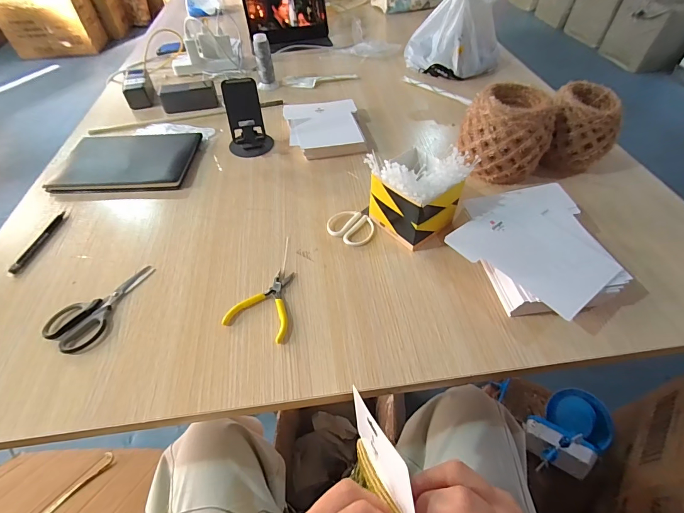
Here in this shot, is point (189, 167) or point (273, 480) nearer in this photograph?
point (273, 480)

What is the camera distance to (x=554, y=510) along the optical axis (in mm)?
824

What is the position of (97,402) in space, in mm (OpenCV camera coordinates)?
(-288, 171, 415)

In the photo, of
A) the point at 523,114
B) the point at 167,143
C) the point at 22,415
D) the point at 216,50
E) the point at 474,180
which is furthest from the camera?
the point at 216,50

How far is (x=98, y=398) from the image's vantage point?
418 millimetres

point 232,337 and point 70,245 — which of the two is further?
point 70,245

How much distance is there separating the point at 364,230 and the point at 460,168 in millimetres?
179

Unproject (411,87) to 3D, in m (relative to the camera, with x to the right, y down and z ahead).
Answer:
(0.188, -0.455, 0.935)

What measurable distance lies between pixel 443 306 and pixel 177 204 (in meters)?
0.496

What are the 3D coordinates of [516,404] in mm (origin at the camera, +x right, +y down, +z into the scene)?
(490, 414, 995)

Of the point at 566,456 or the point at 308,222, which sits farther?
the point at 566,456

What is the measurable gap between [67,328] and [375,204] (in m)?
0.470

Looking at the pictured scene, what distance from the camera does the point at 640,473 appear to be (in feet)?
2.441

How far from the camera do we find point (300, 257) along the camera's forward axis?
0.552 meters

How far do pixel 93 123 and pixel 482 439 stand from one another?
3.547 feet

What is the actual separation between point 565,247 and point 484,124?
249 millimetres

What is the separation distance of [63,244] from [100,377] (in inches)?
10.91

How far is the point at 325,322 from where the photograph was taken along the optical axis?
0.478m

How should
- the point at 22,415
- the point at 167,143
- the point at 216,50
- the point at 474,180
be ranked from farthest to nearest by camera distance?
the point at 216,50 > the point at 167,143 > the point at 474,180 > the point at 22,415

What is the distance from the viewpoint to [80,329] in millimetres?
471

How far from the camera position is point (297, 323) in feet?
1.572

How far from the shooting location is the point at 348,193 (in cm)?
65.5

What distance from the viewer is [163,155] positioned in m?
0.743
